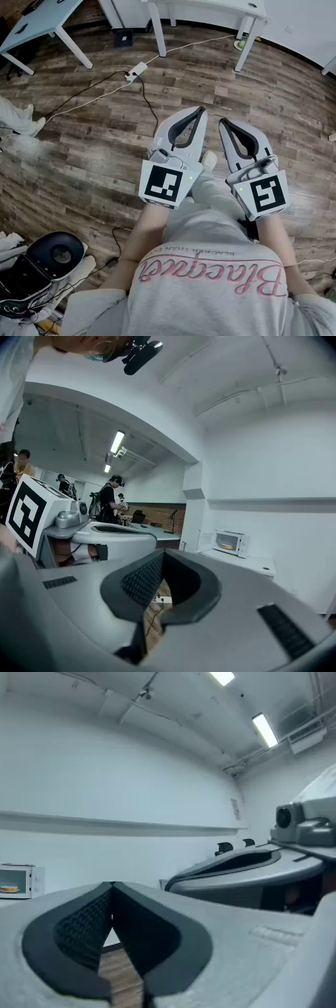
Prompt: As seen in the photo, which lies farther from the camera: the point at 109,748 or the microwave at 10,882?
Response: point at 109,748

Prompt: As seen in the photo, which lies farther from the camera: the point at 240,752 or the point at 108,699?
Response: point at 240,752

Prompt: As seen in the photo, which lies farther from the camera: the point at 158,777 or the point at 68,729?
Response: point at 158,777

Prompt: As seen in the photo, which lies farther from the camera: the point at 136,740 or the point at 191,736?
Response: point at 191,736

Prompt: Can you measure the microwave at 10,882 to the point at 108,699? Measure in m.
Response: 2.4

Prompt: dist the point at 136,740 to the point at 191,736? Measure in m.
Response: 1.2

